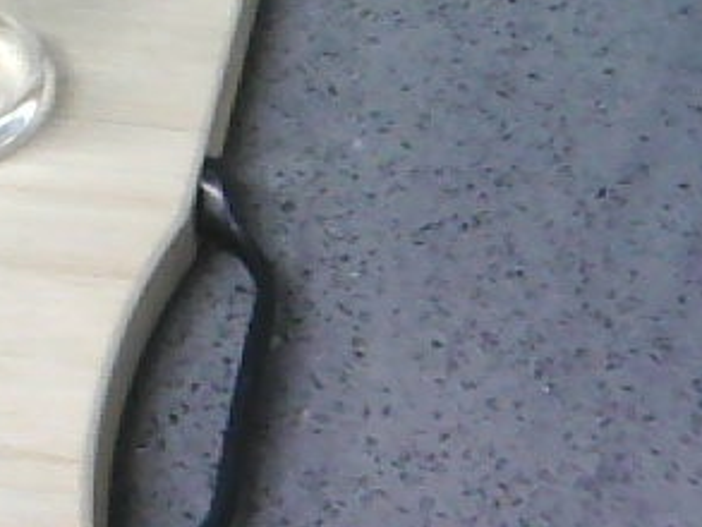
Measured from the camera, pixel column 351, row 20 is 0.302 metres away.
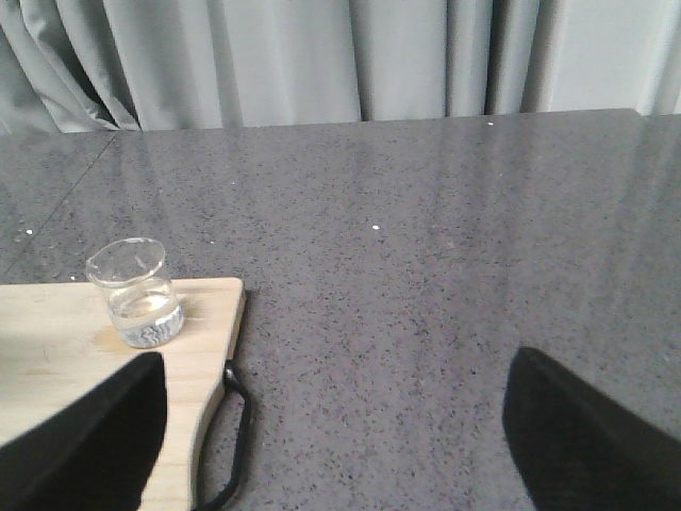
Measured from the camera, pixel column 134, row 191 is 0.561 metres away.
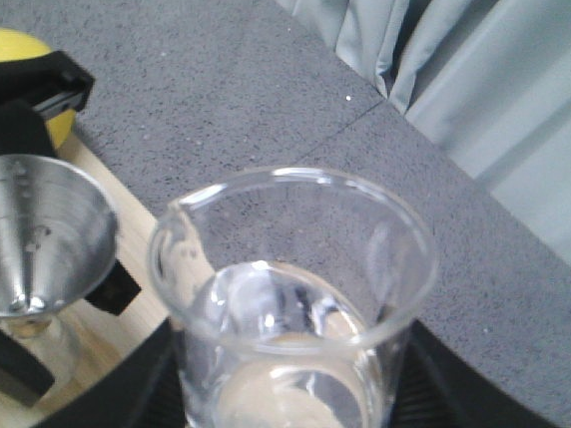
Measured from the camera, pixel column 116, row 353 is 0.258 metres away.
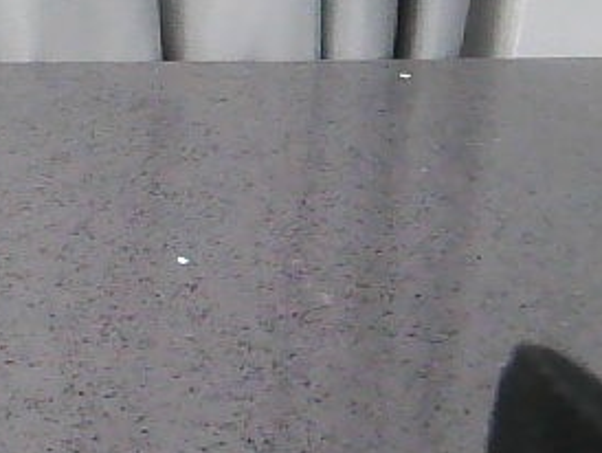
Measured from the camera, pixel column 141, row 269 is 0.512 metres away.
